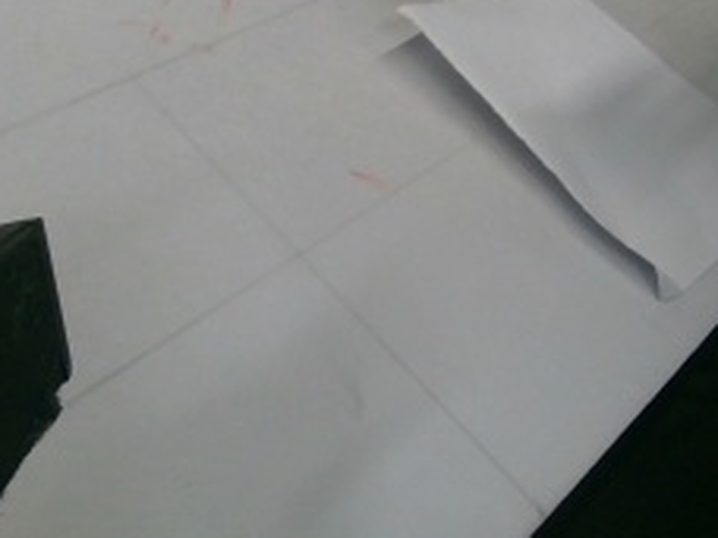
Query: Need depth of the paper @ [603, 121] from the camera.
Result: About 28.3 cm from the camera.
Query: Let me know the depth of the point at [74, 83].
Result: It's 23.9 cm away.
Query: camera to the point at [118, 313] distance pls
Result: 19.6 cm from the camera.
